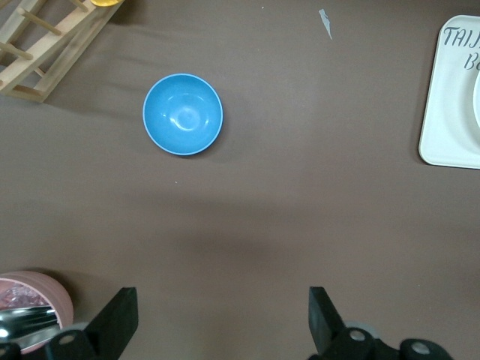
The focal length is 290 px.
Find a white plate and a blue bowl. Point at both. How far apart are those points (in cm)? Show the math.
White plate: at (451, 130), depth ~ 54.1 cm
Blue bowl: at (182, 106), depth ~ 52.0 cm
Gap across the image ~ 50.1 cm
Depth gap = 54.1 - 52.0 = 2.1 cm
Total distance = sqrt(gap across the image**2 + depth gap**2) = sqrt(50.1**2 + 2.1**2) = 50.1 cm
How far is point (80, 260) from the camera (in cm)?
57.9
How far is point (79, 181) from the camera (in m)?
0.555
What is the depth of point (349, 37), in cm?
51.9
